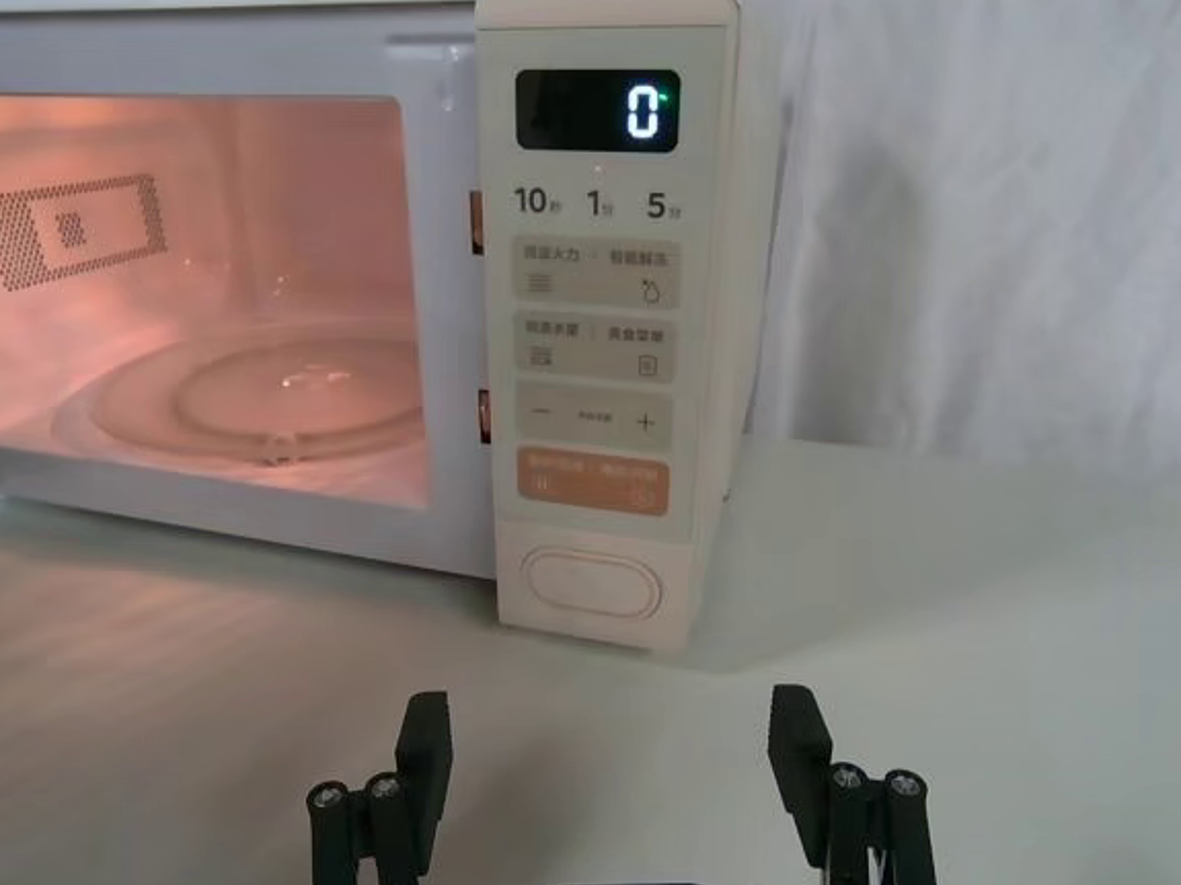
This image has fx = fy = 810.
Question: How long is the button physically? Use cm. Format: JSON
Answer: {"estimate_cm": 5.6}

Question: how long the orange key is? Use cm. Format: JSON
Answer: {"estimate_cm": 5.9}

